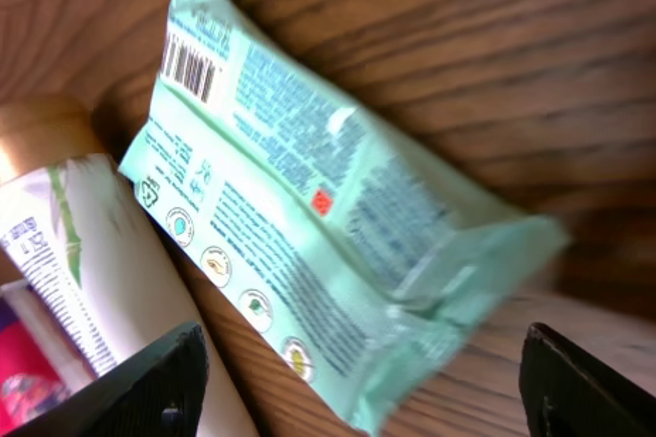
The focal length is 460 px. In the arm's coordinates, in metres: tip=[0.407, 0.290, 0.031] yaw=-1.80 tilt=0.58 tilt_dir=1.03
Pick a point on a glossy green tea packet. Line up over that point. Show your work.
Glossy green tea packet: at (363, 253)
Where the gripper would land: (395, 314)
Error right in the image ≈ -0.009 m
Error up in the image ≈ 0.013 m
Image right, in the arm's axes = (cos(yaw), sin(yaw)) = (cos(-1.80), sin(-1.80)) = (-0.227, -0.974)
Image up, in the arm's axes = (-sin(yaw), cos(yaw)) = (0.974, -0.227)
Move = error right × image right + error up × image up = -0.009 × (-0.227, -0.974) + 0.013 × (0.974, -0.227) = (0.015, 0.006) m
Goal = tip + move = (0.407, 0.290) + (0.015, 0.006) = (0.422, 0.296) m
Length of the move = √(0.015² + 0.006²) = 0.016 m
Lined up before moving (within 0.02 m)? 0.016 < 0.02, so yes
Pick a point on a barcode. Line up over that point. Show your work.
Barcode: at (187, 67)
Where the gripper would land: (395, 314)
Error right in the image ≈ -0.069 m
Error up in the image ≈ 0.056 m
Image right, in the arm's axes = (cos(yaw), sin(yaw)) = (cos(-1.80), sin(-1.80)) = (-0.227, -0.974)
Image up, in the arm's axes = (-sin(yaw), cos(yaw)) = (0.974, -0.227)
Move = error right × image right + error up × image up = -0.069 × (-0.227, -0.974) + 0.056 × (0.974, -0.227) = (0.070, 0.054) m
Goal = tip + move = (0.407, 0.290) + (0.070, 0.054) = (0.477, 0.344) m
Length of the move = √(0.070² + 0.054²) = 0.088 m
Lined up before moving (within 0.02 m)? 0.088 ≥ 0.02, so no
